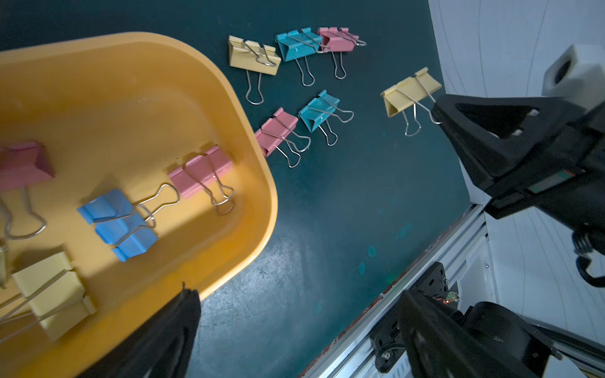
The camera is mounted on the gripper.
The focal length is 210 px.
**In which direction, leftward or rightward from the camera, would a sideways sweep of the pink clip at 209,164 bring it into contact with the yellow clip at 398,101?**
rightward

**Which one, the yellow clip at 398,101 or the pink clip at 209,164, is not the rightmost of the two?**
the pink clip

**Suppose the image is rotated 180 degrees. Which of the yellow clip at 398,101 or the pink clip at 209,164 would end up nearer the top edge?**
the pink clip

